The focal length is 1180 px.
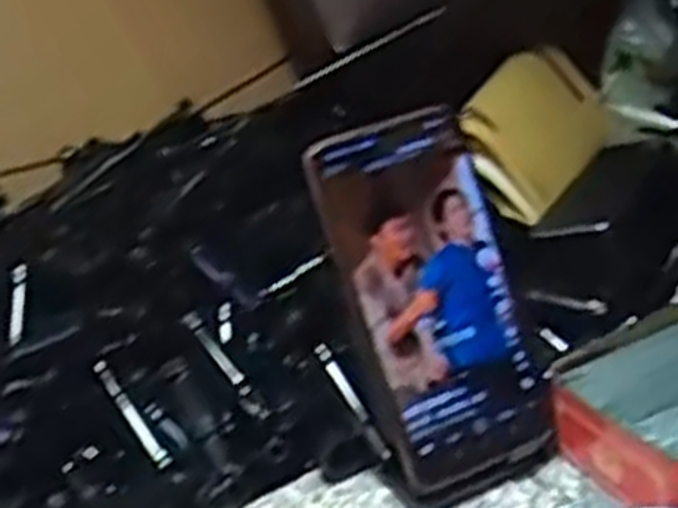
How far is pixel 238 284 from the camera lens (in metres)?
0.632

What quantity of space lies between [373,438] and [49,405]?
0.159 meters

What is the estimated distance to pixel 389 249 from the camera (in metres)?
0.549

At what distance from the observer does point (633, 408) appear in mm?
541

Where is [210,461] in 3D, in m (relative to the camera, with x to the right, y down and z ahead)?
(-0.062, 0.102, 0.594)

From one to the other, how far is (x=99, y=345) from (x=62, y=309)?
3.0 cm

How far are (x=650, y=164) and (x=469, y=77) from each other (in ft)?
0.645

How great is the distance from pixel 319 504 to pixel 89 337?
14.2cm

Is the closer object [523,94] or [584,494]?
[584,494]

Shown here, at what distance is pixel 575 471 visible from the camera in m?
0.567

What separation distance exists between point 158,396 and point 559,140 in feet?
1.041

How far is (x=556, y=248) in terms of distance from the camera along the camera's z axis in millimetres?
659

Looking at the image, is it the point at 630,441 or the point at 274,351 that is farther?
the point at 274,351

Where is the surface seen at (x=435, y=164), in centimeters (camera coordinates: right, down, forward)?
(4.5, -4.2, 54.9)

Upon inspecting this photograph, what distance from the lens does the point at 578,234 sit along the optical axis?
0.652 meters

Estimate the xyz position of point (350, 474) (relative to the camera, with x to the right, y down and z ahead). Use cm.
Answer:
(0.6, 11.0, 59.5)

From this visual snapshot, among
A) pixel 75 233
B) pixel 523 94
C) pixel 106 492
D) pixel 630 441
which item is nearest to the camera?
pixel 630 441

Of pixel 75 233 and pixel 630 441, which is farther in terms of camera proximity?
pixel 75 233

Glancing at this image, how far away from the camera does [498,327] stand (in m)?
0.562

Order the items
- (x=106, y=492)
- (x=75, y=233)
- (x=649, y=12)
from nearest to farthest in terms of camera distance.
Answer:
(x=106, y=492) < (x=75, y=233) < (x=649, y=12)

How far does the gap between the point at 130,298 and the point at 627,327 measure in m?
0.257

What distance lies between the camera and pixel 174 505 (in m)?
0.570

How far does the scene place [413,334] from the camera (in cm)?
55.3
